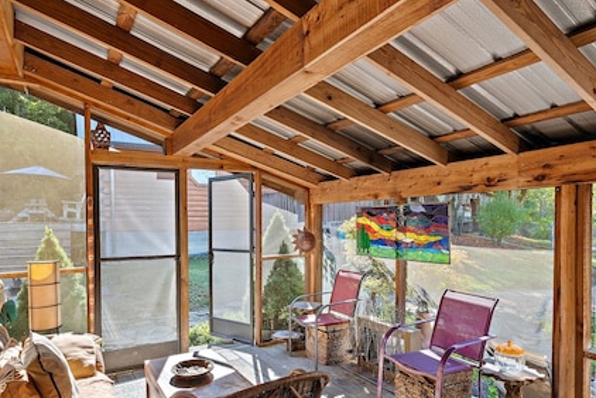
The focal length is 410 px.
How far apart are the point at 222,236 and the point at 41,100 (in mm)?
2468

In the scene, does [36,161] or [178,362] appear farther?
[36,161]

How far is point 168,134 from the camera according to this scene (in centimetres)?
479

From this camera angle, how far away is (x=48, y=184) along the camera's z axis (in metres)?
4.28

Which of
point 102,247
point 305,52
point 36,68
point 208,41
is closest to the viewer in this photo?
point 305,52

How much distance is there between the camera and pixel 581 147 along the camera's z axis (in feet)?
8.67

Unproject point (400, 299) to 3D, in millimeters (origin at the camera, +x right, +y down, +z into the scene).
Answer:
(1126, 1110, 4342)

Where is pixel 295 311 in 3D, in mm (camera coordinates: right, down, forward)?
(-21, 1552, 5506)

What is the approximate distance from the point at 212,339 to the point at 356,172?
300 cm

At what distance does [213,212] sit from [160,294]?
1.30m

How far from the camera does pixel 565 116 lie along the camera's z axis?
258 centimetres

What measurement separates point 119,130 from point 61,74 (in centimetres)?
87

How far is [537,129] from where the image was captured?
2.91 metres

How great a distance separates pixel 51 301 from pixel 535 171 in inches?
156

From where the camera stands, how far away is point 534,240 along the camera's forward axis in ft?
10.4

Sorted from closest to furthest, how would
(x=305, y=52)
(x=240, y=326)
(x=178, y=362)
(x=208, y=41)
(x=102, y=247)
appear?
(x=305, y=52) < (x=208, y=41) < (x=178, y=362) < (x=102, y=247) < (x=240, y=326)

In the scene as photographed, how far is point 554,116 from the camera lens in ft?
8.51

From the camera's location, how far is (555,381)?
9.23 ft

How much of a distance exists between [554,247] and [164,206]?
4037mm

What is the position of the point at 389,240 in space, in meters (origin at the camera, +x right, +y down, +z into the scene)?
(1.00, 0.46, 4.40)

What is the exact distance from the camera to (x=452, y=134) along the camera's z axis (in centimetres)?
335

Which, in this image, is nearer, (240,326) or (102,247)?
(102,247)

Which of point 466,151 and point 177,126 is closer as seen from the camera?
point 466,151
